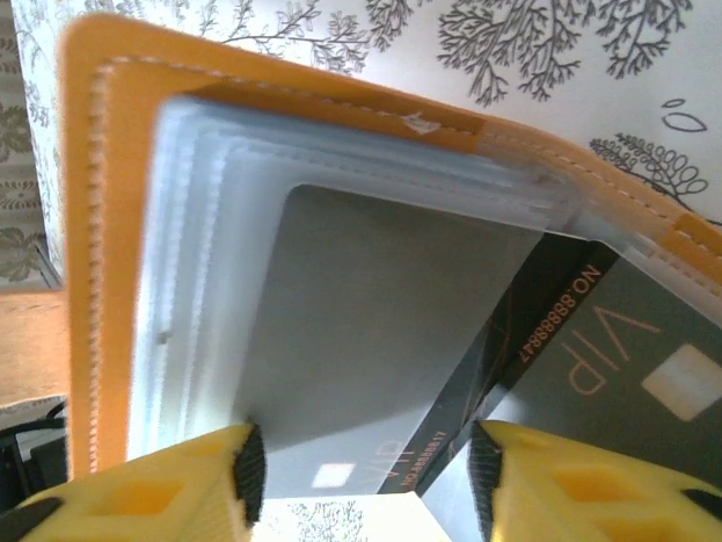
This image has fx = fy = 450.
The image puts pixel <184, 27> at a depth of 177 mm.
Along the camera's viewing axis, pixel <281, 344> is 76 mm out.
Pixel <641, 50> lies at roughly 73 mm from the camera.
The vector from pixel <615, 24> to pixel <184, 27> has a length of 162 mm.
The distance between the lens and pixel <154, 310> is 67 mm.
Measured from the camera, pixel <671, 164> is 73 mm away.
Pixel <615, 24> appears at a camera distance of 75 mm.
Taking depth into account, pixel <281, 344> and pixel <154, 310> are 21 mm apart.
